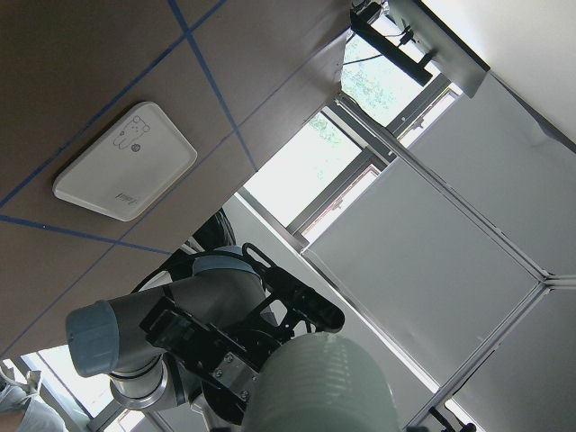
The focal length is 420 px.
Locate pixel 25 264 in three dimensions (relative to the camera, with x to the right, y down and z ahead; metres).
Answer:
(-0.493, 0.087, 0.784)

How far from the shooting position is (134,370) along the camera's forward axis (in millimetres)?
512

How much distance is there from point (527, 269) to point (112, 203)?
1.260 metres

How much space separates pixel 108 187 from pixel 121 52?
0.301 meters

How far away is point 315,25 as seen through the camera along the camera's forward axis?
0.937m

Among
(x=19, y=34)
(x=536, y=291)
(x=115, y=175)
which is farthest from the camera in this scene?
(x=536, y=291)

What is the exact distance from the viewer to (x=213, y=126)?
93.8cm

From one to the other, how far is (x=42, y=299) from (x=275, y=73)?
741 mm

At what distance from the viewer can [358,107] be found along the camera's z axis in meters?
1.419

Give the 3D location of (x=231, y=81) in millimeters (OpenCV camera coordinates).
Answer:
(-114, -278, 850)

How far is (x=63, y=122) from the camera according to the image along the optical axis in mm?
586

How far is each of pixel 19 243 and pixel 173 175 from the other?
34.8cm

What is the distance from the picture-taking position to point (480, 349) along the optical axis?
1.283 m

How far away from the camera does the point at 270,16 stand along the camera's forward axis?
77.7 cm

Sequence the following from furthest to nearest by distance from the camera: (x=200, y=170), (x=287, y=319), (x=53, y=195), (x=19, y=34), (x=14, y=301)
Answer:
1. (x=200, y=170)
2. (x=14, y=301)
3. (x=53, y=195)
4. (x=19, y=34)
5. (x=287, y=319)

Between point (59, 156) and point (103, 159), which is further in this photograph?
point (103, 159)

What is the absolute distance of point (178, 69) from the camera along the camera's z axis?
2.273ft

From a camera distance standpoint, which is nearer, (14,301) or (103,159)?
(103,159)

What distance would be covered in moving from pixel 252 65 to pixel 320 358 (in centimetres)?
79.2

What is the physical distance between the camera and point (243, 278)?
20.49 inches

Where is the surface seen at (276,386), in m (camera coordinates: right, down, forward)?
(-0.005, 0.068, 0.168)

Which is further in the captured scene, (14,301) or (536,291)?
(536,291)

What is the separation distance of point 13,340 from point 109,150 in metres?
0.600
